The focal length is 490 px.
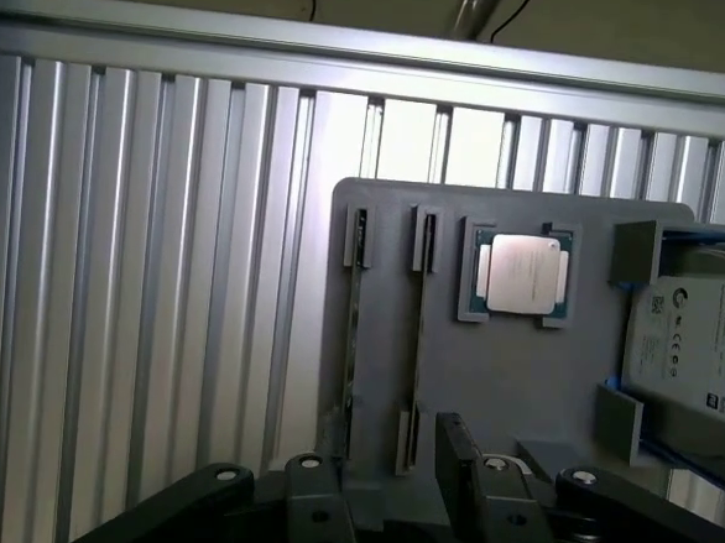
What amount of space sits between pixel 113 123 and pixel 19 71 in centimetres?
6.0

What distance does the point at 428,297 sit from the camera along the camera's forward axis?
276mm

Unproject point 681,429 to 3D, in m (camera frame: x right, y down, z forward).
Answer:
(0.149, 0.074, 0.227)

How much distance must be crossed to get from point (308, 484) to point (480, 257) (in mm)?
192

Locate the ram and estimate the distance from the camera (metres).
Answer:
(354, 343), 0.274 metres

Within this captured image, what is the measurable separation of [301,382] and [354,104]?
0.164m

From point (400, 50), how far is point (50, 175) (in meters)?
0.214

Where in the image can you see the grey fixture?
[514, 393]

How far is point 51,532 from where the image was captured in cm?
27.9

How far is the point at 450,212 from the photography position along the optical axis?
0.904 feet

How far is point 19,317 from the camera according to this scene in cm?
27.8

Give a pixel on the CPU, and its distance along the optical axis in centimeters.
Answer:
[521,273], 26.4 centimeters

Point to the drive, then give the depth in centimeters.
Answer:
(699,343), 22.0 centimeters

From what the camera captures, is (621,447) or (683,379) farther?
(621,447)

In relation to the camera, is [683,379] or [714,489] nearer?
[683,379]

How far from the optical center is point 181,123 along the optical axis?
0.915 ft

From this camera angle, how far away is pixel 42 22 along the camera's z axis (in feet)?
0.901

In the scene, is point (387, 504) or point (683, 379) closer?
point (683, 379)

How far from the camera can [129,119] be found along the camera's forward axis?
0.279 metres

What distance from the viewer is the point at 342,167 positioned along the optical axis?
0.282 metres

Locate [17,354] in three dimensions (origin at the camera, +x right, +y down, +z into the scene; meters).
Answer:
(-0.203, 0.049, 0.277)
